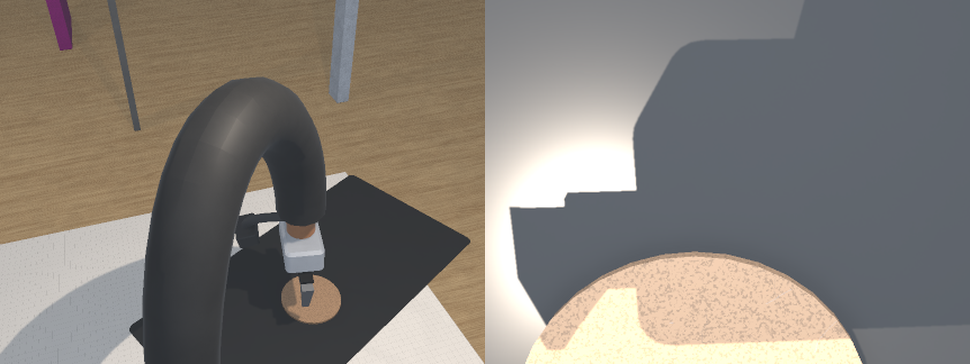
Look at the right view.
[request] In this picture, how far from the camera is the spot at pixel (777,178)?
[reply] 0.156 m or so.
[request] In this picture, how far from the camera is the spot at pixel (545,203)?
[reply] 0.157 m or so.
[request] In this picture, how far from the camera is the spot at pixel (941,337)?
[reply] 0.165 m or so.
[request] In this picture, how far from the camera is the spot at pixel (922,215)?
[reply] 0.158 m or so.
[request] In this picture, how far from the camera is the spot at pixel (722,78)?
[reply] 0.150 m or so.
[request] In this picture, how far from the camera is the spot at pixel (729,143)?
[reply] 0.154 m or so.
